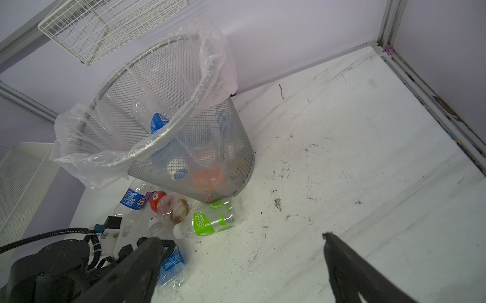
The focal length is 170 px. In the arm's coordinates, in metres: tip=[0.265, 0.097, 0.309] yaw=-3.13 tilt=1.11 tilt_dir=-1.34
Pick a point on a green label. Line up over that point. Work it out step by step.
Green label: pixel (203, 227)
Spot straight below the gripper: (301, 261)
Offset right in the image: about -0.183 m
Offset up in the image: about 0.059 m
Image right, in the arm's axes = (cos(yaw), sin(yaw)) = (cos(-3.13), sin(-3.13)) = (-1.000, -0.012)
Image up, in the arm's axes = (-sin(yaw), cos(yaw)) = (0.012, -1.000)
Move = offset right * image right + offset up * image up = -0.183 * (-1.000, -0.012) + 0.059 * (0.012, -1.000) = (0.184, -0.057) m
New position = tip + move = (0.265, 0.097) + (0.184, -0.057) = (0.449, 0.040) m
Distance to move = sqrt(0.184^2 + (-0.057)^2) = 0.193 m
Lined up to begin with (within 0.02 m)? 0.193 >= 0.02, so no
